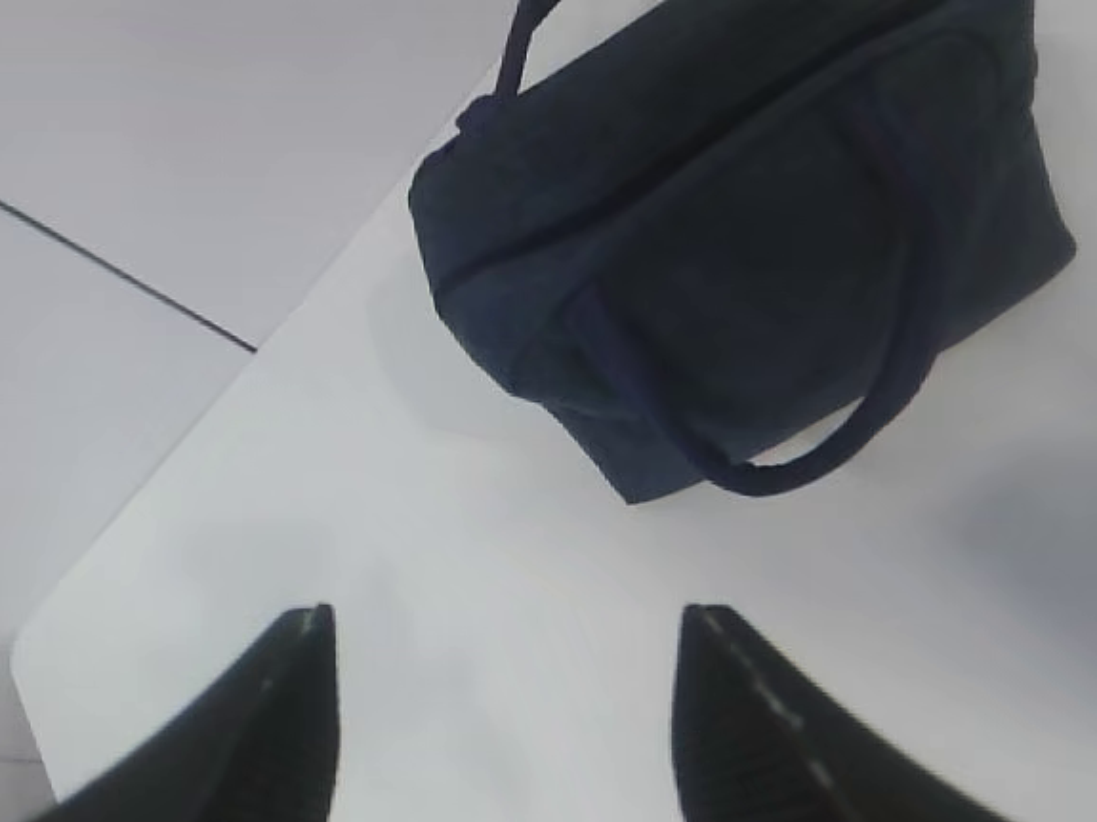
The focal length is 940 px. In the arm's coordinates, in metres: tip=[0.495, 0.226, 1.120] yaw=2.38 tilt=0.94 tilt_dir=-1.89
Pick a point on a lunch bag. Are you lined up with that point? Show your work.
Lunch bag: at (735, 212)
Going straight down, the gripper lands at: (905, 820)
Error right in the picture ≈ 0.001 m
Error up in the picture ≈ 0.186 m
Picture right, in the arm's axes = (cos(yaw), sin(yaw)) = (cos(2.38), sin(2.38)) = (-0.724, 0.690)
Picture up, in the arm's axes = (-sin(yaw), cos(yaw)) = (-0.690, -0.724)
Move = error right × picture right + error up × picture up = 0.001 × (-0.724, 0.690) + 0.186 × (-0.690, -0.724) = (-0.129, -0.134) m
Target = tip + move = (0.495, 0.226) + (-0.129, -0.134) = (0.366, 0.092) m
Length of the move = √((-0.129)² + (-0.134)²) = 0.186 m
Lined up (within 0.02 m)? 0.186 ≥ 0.02, so no
